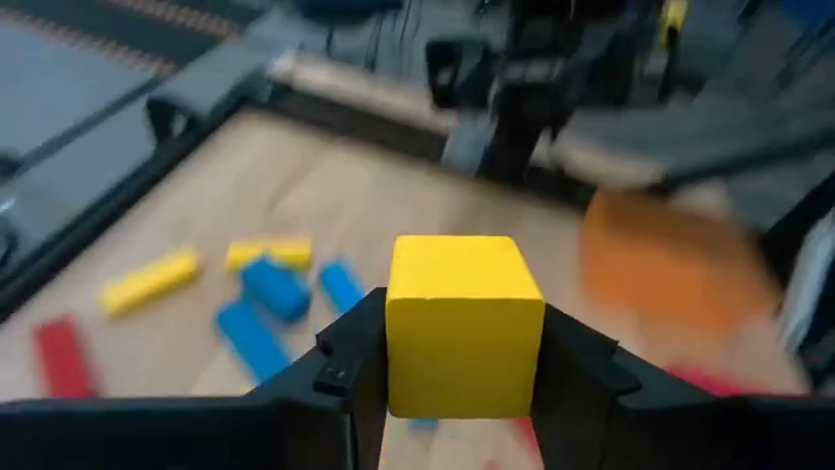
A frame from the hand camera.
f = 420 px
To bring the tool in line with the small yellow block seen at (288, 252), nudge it left.
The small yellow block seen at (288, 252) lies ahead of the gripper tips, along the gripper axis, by 0.283 m.
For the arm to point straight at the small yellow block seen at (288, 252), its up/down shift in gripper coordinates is 0.096 m down.
